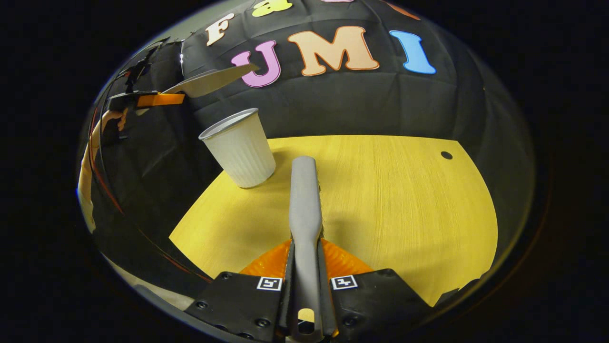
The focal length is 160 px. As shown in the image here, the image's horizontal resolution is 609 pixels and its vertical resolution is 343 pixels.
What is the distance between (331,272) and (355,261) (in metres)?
0.022

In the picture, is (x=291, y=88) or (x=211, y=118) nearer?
(x=291, y=88)

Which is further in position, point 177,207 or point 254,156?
point 177,207

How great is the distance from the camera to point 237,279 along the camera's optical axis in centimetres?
6.2

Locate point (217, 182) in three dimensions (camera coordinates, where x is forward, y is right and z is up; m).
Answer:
(0.564, -0.367, -0.033)

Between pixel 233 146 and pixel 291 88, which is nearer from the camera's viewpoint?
pixel 233 146

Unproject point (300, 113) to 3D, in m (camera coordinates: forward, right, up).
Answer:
(0.724, -0.022, 0.361)

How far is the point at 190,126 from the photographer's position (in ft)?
2.736

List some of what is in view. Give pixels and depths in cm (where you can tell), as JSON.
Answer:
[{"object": "yellow desktop", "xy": [404, 200], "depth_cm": 32.3}, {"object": "small grey broom", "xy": [304, 200]}, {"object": "dustpan", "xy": [209, 81]}, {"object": "ribbed white bin", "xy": [240, 150], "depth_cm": 38.6}]

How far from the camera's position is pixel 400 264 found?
0.207 meters

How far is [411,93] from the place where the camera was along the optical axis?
464mm

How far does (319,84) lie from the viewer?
0.586m

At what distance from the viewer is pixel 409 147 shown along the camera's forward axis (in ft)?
1.586

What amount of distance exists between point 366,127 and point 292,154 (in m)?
0.400

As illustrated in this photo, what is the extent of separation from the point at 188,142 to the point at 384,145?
3.926 ft

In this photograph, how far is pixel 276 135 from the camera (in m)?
0.865

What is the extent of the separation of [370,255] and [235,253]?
30.6 centimetres

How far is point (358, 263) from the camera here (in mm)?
88
